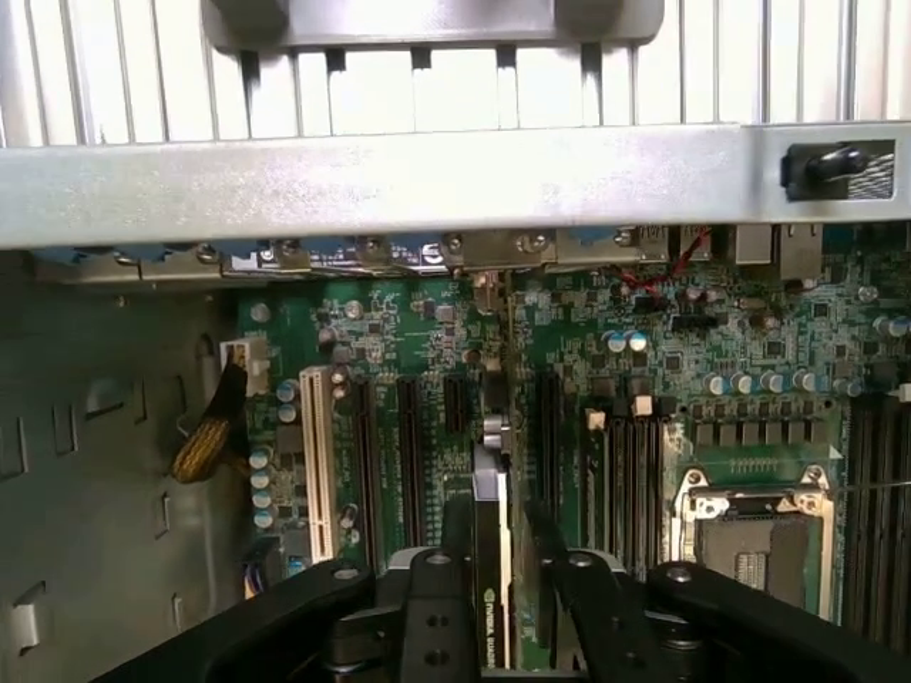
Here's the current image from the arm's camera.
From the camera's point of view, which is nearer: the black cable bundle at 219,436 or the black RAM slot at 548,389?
the black cable bundle

